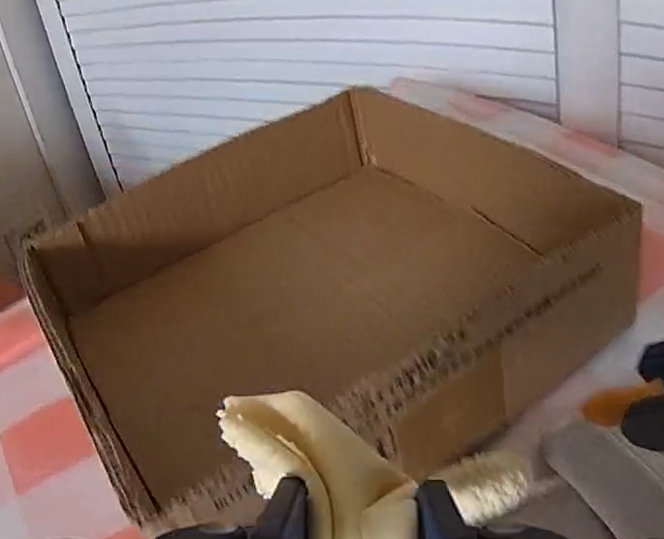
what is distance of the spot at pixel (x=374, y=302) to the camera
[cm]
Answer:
38.3 cm
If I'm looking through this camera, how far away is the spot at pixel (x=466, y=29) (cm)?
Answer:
59.3 cm
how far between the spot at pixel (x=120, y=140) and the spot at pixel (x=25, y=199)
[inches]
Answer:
6.8 in
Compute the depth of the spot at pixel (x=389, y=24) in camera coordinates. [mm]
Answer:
637 mm
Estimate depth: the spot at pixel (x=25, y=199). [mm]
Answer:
1010 mm
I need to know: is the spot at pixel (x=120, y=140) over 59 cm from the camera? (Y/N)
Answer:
Y
